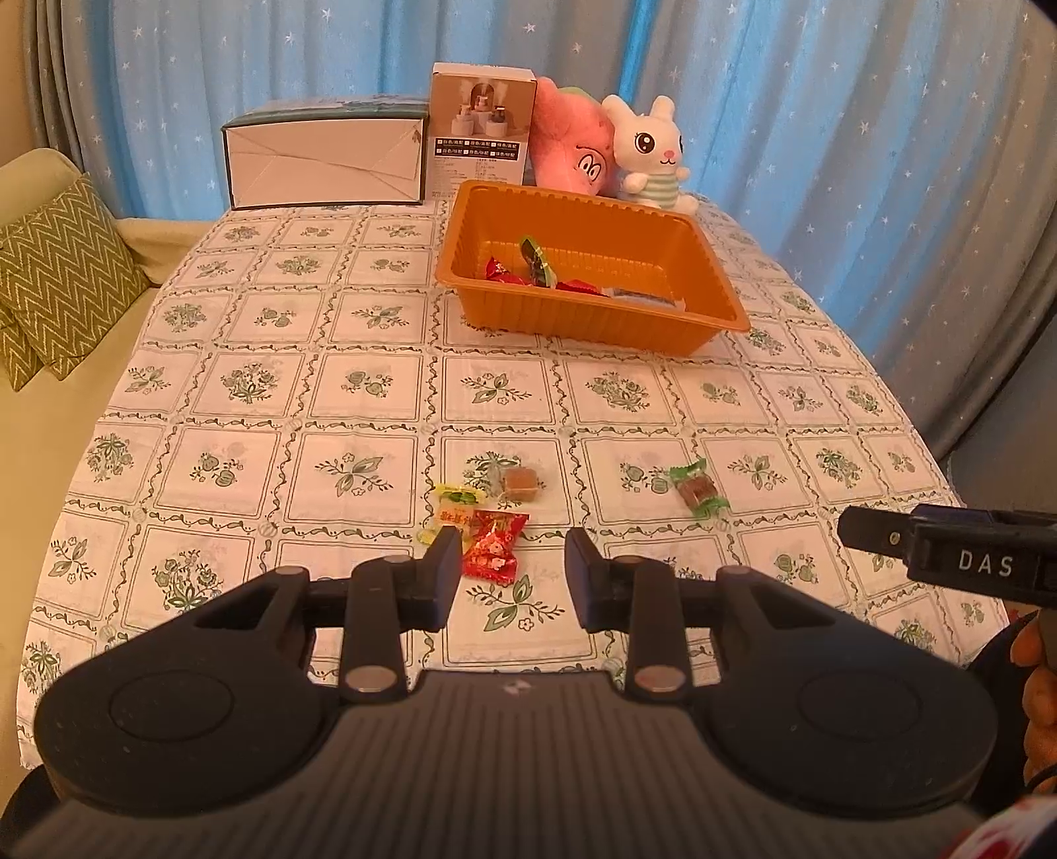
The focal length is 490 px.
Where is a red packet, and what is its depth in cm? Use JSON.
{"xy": [493, 547], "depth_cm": 27.6}
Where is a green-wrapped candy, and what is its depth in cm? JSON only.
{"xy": [698, 492], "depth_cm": 32.7}
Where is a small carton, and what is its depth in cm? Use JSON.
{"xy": [481, 129], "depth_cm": 56.4}
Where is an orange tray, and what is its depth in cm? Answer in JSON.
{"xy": [700, 330], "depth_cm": 41.1}
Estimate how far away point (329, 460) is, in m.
0.32
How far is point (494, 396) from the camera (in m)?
0.39
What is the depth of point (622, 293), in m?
0.47
